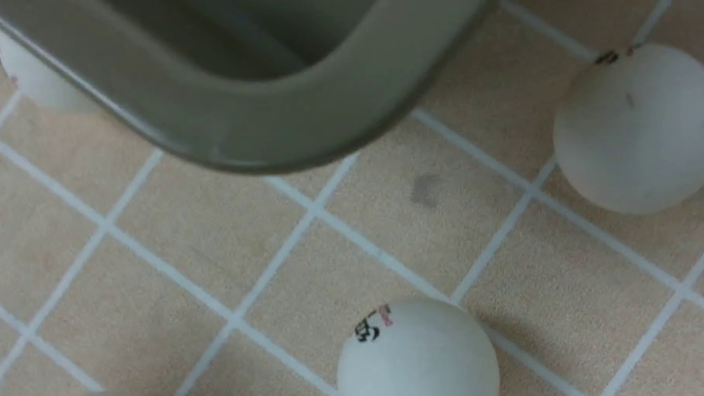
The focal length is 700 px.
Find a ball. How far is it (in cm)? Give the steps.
Position in the image: (417, 372)
Opposite edges: (337, 380), (499, 380)
Apparent size = 499 - 337 = 162 px
Physical size ~ 3.9 cm
Depth = focal length * physical size / apparent size = 700 * 3.9 / 162 = 16.9 cm
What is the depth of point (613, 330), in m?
0.192
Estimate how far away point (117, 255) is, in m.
0.208
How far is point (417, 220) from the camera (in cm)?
20.0
